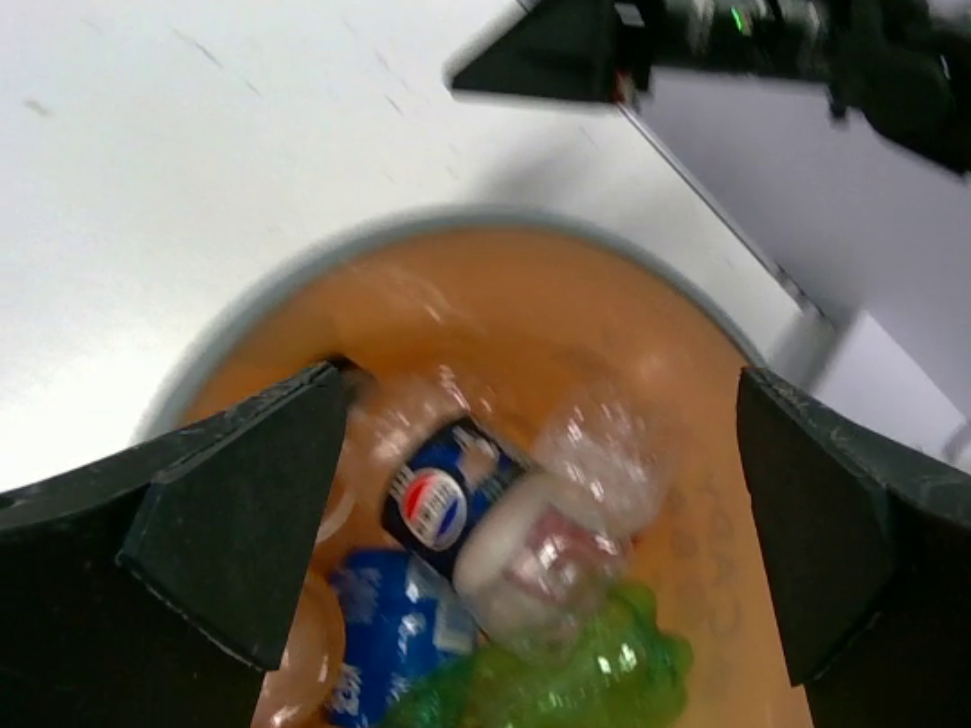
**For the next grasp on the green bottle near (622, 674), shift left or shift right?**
Confirmed: right.

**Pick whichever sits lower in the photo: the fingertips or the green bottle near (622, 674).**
The green bottle near (622, 674) is lower in the photo.

